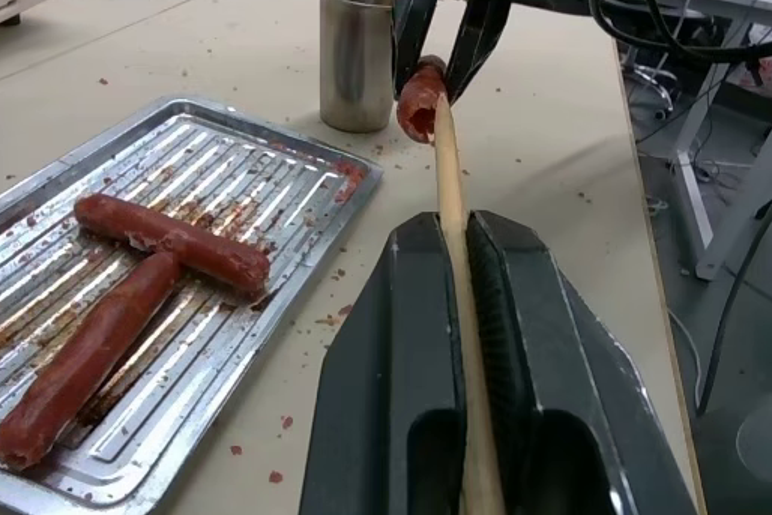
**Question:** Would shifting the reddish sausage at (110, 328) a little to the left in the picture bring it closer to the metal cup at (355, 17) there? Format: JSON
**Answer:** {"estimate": "no"}

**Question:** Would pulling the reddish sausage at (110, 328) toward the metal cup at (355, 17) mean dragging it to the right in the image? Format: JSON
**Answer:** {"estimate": "yes"}

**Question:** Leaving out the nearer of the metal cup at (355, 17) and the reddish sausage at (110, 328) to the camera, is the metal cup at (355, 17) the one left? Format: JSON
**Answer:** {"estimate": "yes"}

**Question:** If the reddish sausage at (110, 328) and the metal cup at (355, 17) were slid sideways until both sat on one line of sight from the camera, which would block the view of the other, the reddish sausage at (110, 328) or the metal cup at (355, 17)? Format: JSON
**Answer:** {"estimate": "the reddish sausage"}

